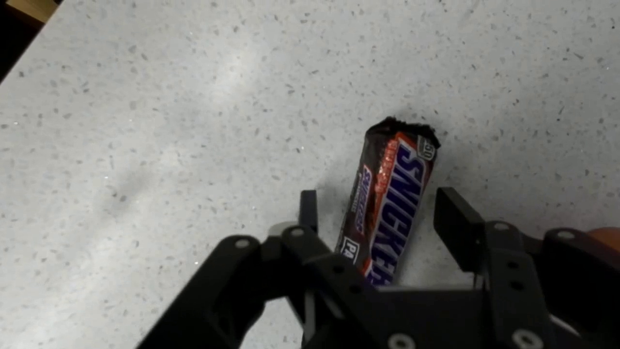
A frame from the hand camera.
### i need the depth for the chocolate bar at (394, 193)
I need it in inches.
Its depth is about 6.1 in.

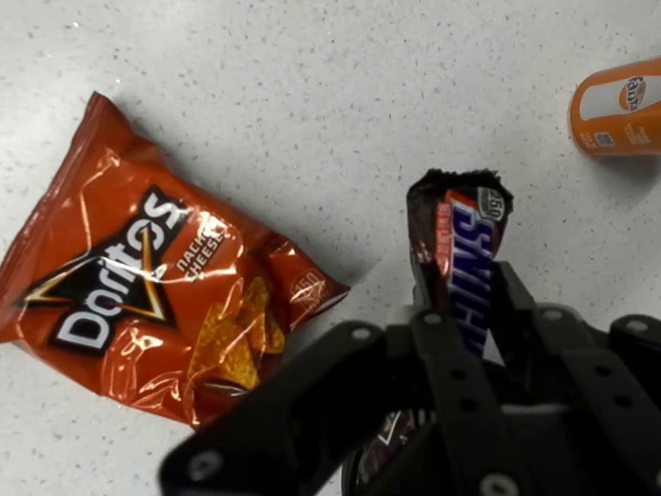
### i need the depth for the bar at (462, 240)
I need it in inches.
Its depth is about 6.2 in.

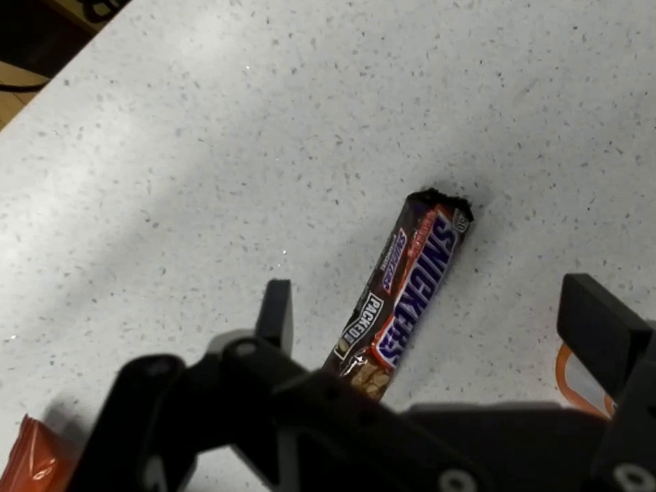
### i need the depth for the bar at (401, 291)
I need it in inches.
Its depth is about 9.2 in.

